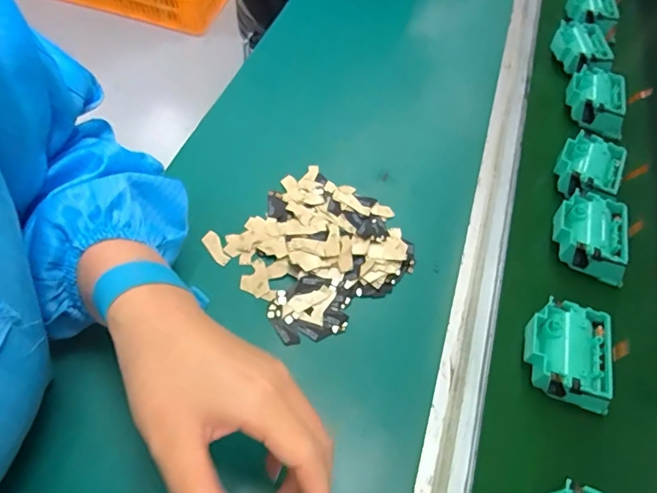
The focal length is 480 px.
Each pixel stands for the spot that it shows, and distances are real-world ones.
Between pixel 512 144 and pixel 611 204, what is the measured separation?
0.132m

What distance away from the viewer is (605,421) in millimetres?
385

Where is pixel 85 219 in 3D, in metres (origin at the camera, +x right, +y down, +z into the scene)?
(-0.151, -0.017, 0.309)

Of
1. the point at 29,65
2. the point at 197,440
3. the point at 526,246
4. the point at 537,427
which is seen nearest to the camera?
the point at 197,440

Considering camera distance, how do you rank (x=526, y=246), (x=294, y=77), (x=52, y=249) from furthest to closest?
(x=294, y=77) > (x=526, y=246) > (x=52, y=249)

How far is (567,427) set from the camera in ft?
1.245

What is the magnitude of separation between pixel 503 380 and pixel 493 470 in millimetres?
74

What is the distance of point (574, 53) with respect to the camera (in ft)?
2.030

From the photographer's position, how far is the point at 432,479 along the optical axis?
34.4 cm

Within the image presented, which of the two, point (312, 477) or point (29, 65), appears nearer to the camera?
point (312, 477)

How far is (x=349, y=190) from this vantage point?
47.6 cm

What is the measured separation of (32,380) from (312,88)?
0.676 metres

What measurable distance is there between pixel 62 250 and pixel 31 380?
76mm

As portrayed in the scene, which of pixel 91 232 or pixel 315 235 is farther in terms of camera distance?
pixel 315 235

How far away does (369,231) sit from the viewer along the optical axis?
44.7 centimetres

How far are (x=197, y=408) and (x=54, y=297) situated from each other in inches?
5.26

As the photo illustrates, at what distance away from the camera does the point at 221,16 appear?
6.193 ft

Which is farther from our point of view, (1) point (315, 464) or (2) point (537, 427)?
(2) point (537, 427)

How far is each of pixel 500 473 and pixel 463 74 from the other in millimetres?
561

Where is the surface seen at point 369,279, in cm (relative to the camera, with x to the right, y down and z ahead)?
(3.7, 2.9, 42.3)

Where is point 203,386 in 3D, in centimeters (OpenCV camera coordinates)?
(-6.3, 7.1, 24.8)

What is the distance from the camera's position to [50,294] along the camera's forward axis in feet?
1.013

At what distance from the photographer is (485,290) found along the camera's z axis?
1.416 ft
